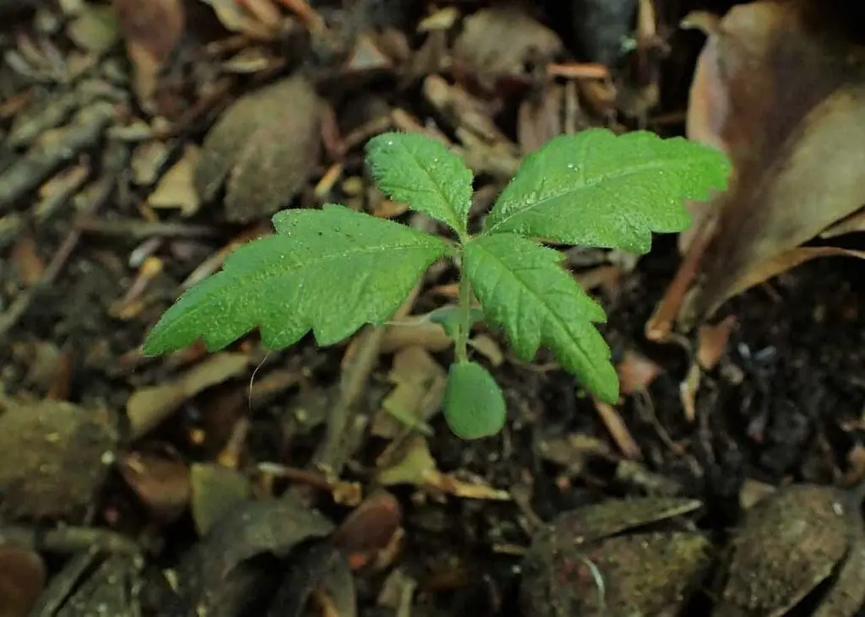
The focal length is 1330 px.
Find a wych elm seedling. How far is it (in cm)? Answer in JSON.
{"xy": [494, 262], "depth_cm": 13.9}
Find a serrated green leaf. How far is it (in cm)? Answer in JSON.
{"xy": [301, 283], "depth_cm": 14.0}
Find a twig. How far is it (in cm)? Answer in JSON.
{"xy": [352, 393], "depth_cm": 18.3}
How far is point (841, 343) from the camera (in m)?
0.182
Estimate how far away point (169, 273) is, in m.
0.202
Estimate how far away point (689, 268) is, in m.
0.186
